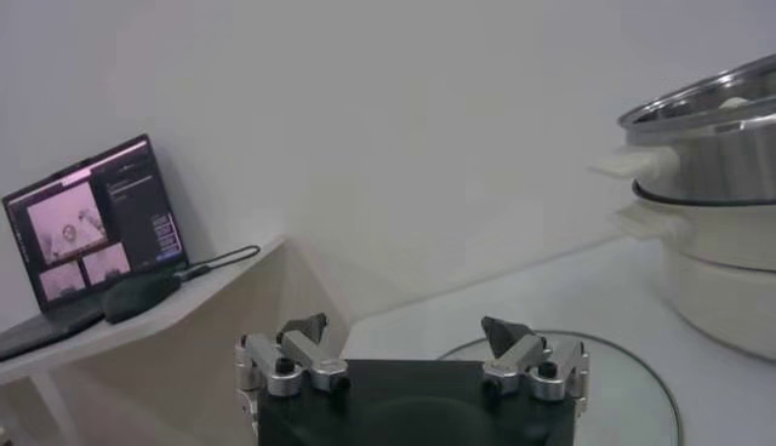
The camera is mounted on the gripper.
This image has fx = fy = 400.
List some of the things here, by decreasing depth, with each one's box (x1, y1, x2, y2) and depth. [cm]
1. black laptop: [0, 135, 188, 361], 75.0 cm
2. round glass lid: [440, 331, 683, 446], 35.1 cm
3. white electric steamer pot: [593, 56, 776, 359], 30.2 cm

